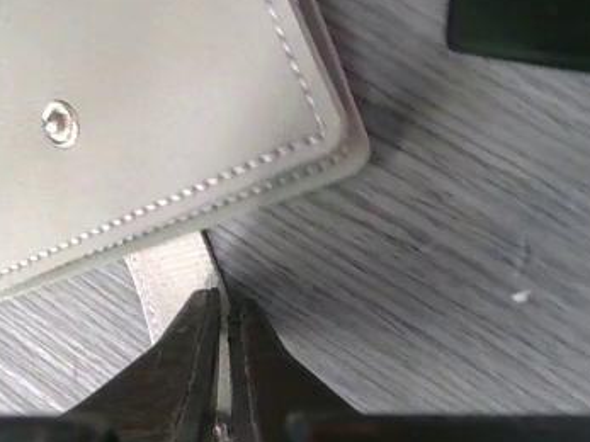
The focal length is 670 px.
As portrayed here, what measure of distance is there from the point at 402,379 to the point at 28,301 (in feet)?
0.32

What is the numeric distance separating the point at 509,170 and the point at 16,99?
0.09 metres

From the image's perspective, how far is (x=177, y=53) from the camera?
0.11 meters

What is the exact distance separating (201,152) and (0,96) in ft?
0.14

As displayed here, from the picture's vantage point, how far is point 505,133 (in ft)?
0.41

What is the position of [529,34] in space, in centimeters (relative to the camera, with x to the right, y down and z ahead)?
(2.6, -2.1, 7.7)

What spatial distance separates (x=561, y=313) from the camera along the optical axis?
0.13 metres

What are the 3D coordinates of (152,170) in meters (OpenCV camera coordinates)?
(-0.026, -0.009, 0.121)

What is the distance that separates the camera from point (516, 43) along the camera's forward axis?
79mm

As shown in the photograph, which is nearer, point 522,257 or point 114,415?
point 114,415

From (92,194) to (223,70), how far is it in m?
0.04

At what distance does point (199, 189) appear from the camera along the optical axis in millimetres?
118

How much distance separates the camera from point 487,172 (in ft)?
0.42

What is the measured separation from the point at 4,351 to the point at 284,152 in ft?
0.37

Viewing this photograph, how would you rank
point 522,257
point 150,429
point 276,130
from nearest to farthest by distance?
point 150,429 < point 276,130 < point 522,257

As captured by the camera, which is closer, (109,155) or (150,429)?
(150,429)

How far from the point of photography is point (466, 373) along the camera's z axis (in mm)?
140

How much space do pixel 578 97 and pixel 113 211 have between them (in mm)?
86

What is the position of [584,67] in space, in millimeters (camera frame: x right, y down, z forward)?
(30, -16, 72)

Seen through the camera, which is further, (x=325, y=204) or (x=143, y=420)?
(x=325, y=204)

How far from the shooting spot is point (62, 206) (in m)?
0.13

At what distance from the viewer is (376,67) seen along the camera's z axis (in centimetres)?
12.6

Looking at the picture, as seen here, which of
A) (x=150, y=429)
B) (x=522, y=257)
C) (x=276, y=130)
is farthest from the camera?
(x=522, y=257)
